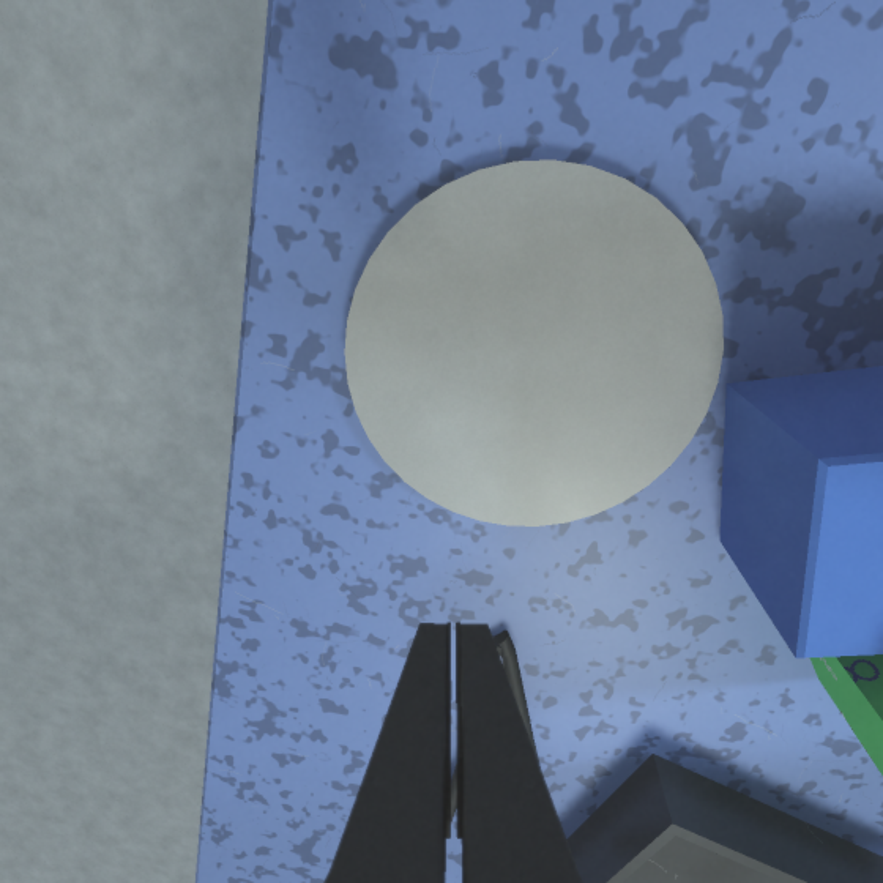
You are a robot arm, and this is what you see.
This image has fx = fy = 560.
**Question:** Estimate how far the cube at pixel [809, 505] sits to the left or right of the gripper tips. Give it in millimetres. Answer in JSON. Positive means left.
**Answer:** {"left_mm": -73}

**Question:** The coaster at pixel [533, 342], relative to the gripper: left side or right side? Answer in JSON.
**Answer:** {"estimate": "right"}

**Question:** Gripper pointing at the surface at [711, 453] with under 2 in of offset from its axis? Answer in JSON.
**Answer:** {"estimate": false}

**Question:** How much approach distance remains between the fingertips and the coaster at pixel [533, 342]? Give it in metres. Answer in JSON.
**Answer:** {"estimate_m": 0.079}

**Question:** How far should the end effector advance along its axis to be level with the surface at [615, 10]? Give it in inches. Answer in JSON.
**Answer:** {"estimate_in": 3.1}

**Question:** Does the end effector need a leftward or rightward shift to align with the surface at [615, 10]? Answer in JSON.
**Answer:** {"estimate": "right"}

